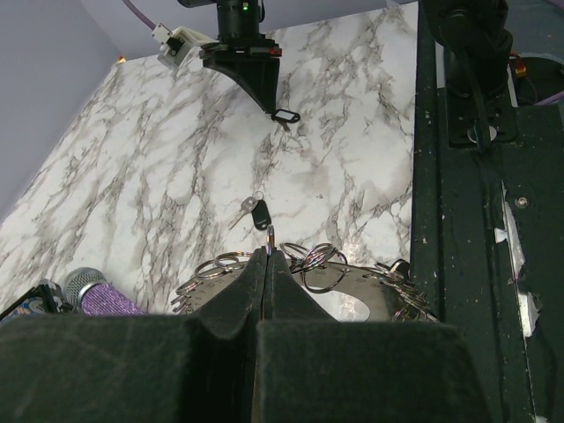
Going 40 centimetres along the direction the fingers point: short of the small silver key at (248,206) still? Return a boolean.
False
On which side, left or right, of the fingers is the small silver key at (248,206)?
left
